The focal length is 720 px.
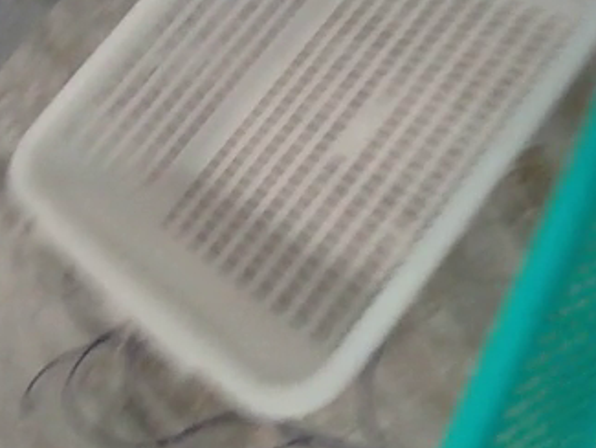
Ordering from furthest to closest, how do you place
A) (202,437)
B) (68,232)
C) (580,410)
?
(202,437) > (68,232) > (580,410)

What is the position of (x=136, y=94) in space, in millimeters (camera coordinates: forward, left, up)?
(466, 108, 86)

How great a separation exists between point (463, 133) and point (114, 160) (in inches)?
8.92

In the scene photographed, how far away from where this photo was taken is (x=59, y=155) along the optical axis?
17.43 inches

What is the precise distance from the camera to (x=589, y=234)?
1.007 ft

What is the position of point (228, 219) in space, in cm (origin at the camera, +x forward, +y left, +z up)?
(47.7, 4.7, 0.4)

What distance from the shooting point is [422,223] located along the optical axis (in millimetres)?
428

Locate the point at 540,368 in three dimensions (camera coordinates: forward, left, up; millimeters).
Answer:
(299, -97, -57)

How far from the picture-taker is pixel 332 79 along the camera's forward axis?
49.8cm

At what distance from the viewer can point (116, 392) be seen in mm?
458

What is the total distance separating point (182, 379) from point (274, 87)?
212 millimetres

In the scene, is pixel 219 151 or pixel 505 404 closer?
pixel 505 404

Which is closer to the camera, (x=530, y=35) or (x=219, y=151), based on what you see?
(x=530, y=35)

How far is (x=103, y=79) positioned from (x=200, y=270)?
0.138 metres

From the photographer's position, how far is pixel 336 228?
44.7cm

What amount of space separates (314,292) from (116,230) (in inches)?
5.52

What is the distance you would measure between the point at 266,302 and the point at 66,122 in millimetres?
168

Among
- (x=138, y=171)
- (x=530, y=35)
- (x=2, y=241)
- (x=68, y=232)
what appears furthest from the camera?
(x=2, y=241)

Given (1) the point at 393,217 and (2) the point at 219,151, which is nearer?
(1) the point at 393,217

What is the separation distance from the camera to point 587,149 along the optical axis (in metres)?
0.306

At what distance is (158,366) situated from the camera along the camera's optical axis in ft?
1.495

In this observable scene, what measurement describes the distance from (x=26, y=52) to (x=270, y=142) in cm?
30.3

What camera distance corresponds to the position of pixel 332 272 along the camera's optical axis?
0.435m
